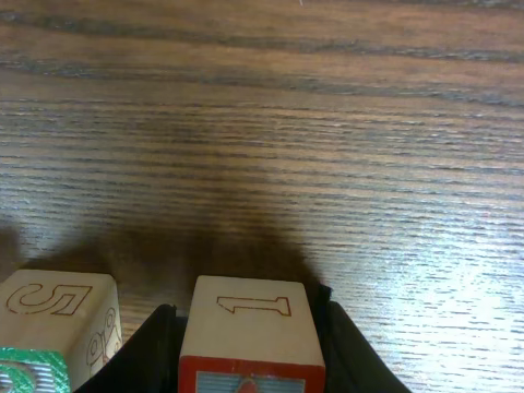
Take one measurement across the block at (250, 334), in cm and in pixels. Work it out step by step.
True span ≈ 2.8 cm
Opposite edges: (185, 334), (316, 334)
Span in pixels = 316 - 185 = 131 px
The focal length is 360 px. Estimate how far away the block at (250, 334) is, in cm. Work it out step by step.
Distance from the camera = focal length * true span / span in pixels = 360 * 2.8 / 131 = 7.7 cm
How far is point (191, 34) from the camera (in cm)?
8.0
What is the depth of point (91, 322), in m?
0.087
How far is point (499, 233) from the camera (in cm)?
9.0
